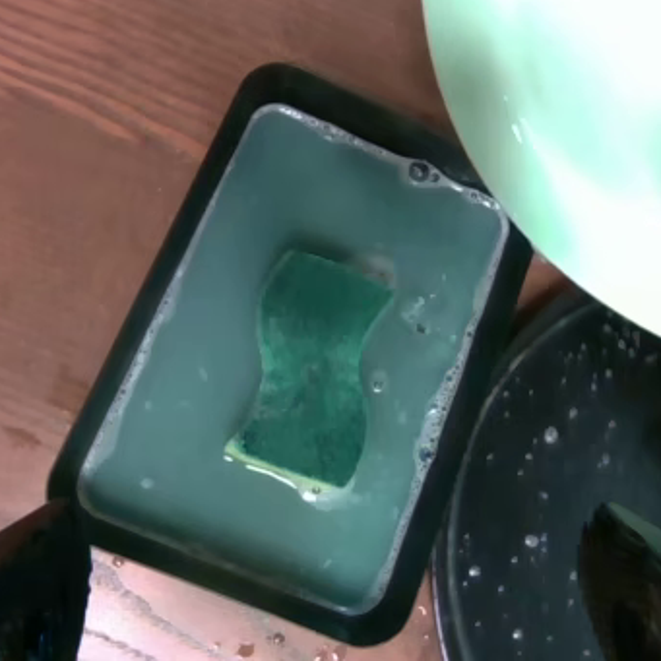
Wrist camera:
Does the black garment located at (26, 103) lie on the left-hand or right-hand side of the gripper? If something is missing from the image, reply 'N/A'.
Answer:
N/A
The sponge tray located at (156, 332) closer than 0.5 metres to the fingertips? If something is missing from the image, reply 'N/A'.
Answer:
yes
